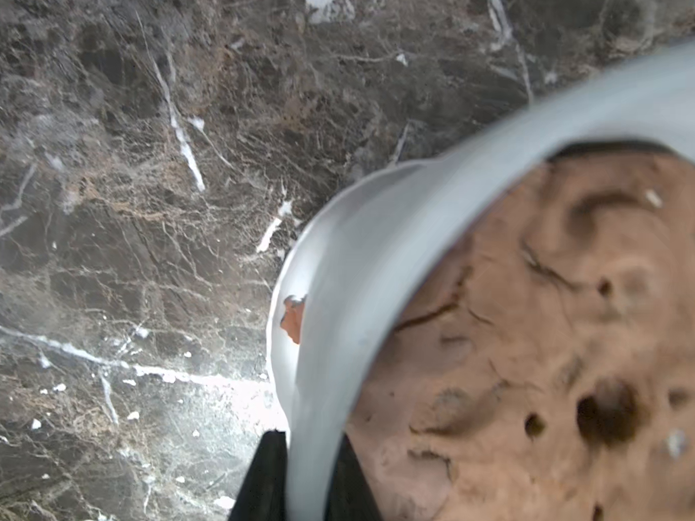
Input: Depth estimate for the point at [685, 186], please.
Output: It's roughly 108 mm from the lens.
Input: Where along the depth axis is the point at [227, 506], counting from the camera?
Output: The depth is 244 mm.
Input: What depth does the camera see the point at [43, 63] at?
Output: 198 mm, roughly.
